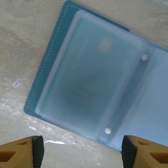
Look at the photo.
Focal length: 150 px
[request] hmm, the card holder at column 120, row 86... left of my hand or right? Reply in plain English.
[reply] Relative to the end effector, the card holder at column 120, row 86 falls on the right.
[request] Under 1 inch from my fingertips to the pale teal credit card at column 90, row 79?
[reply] No.
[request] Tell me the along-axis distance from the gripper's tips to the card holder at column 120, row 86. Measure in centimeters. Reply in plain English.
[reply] The forward distance from the fingertips along the gripper's axis to the card holder at column 120, row 86 is 4.6 centimeters.
